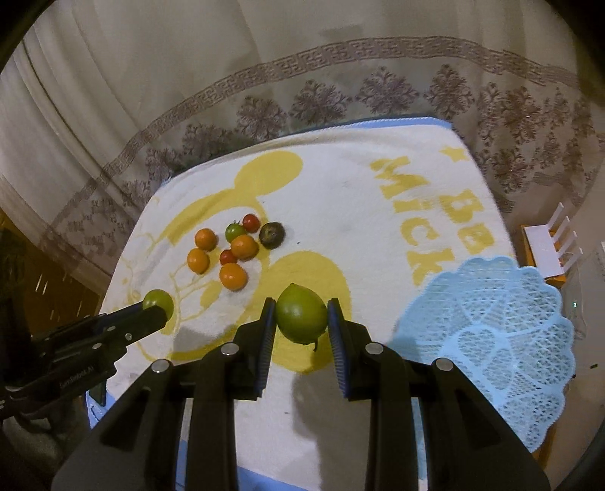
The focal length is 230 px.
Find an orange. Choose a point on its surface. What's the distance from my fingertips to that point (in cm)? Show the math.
Where the fingertips would meet: pixel (301, 310), depth ~ 12.9 cm
Orange: pixel (234, 278), depth ~ 30.9 cm
Forward = object depth - fingertip depth = 30.9 - 12.9 = 18.0 cm
Right of the fingertips ~ -9.1 cm
Down from the fingertips ~ 0.8 cm
Straight-line distance = sqrt(forward**2 + right**2 + down**2) = sqrt(18.0**2 + (-9.1)**2 + 0.8**2) = 20.2 cm
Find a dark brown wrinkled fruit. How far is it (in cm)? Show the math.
Pixel: (272, 234)
Edges: (272, 222), (272, 249)
Size in pixels = 249 - 222 = 27 px
Real size ~ 3.8 cm
Distance = focal length * real size / size in pixels = 230 * 3.8 / 27 = 32.4 cm
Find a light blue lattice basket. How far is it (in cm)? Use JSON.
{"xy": [490, 316], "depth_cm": 17.8}
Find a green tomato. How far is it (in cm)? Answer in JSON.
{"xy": [156, 297], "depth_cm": 15.8}
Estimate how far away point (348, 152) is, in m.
0.389
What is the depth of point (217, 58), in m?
0.357
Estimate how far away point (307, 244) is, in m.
0.324
